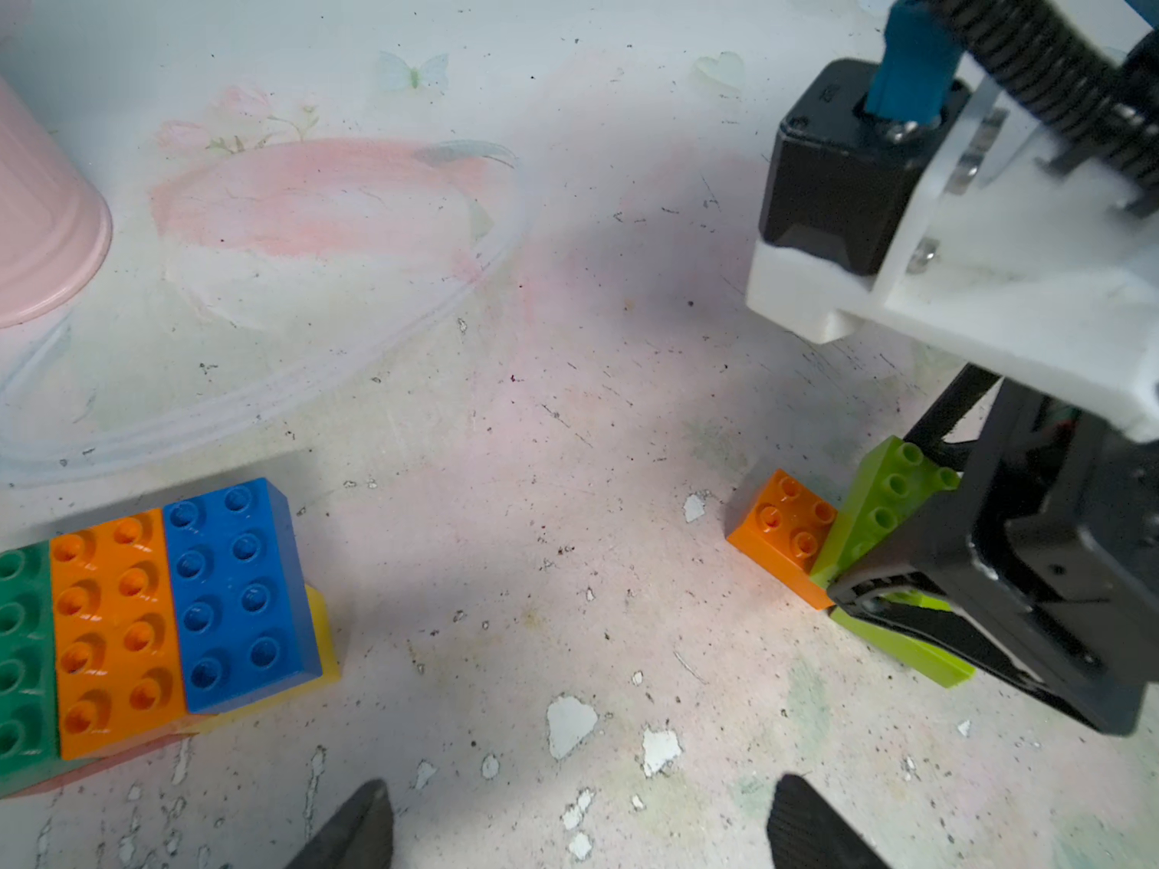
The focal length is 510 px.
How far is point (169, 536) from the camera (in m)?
0.17
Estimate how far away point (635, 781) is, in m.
0.19
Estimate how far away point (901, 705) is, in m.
0.21
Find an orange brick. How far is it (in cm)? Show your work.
Location: (779, 534)
Opposite edges: (774, 577), (829, 505)
Apparent size = sqrt((829 - 774)^2 + (577 - 505)^2) = 91 px
True size: about 3.5 cm
Depth = focal length * true size / apparent size = 510 * 3.5 / 91 = 19.6 cm
